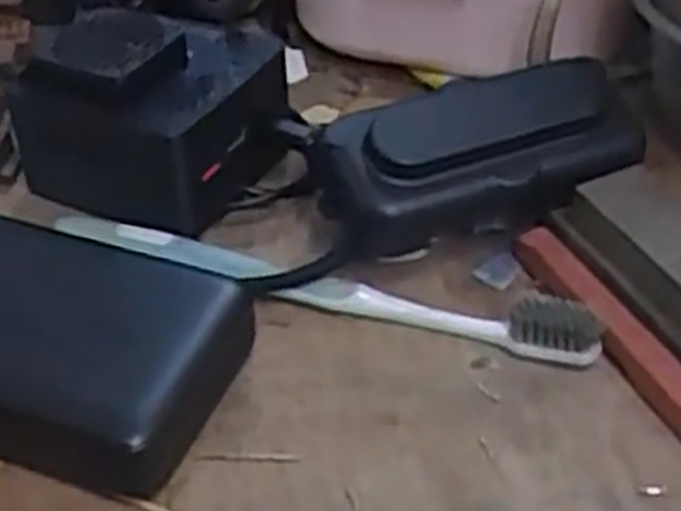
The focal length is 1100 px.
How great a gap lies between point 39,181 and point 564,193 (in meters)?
0.19

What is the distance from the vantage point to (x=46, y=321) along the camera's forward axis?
1.034 feet

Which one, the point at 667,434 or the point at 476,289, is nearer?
the point at 667,434

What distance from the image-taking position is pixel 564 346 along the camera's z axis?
0.33 m

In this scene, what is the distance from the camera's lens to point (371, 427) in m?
0.32

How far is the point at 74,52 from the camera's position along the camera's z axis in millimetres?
368

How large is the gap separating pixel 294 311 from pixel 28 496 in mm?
101

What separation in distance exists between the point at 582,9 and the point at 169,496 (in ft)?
0.80

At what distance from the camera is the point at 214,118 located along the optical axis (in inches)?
14.48

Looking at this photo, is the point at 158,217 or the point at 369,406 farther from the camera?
the point at 158,217

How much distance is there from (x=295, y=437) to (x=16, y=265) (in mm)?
103

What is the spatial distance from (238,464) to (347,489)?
3.3cm

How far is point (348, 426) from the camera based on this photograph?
319 millimetres

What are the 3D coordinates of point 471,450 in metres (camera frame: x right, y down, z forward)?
(0.036, 0.054, 0.309)

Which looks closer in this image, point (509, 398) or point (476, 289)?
point (509, 398)

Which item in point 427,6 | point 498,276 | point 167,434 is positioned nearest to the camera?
point 167,434

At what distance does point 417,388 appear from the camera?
32.9 centimetres

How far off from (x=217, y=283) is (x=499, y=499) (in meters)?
0.10

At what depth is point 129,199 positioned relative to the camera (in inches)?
14.88

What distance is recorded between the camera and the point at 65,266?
336 millimetres

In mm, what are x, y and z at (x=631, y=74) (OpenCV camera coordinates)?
(117, -73, 446)

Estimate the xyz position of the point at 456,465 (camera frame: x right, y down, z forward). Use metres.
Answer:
(0.032, 0.058, 0.305)

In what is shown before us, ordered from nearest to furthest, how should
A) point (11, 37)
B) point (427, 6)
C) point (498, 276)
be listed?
point (498, 276) → point (427, 6) → point (11, 37)
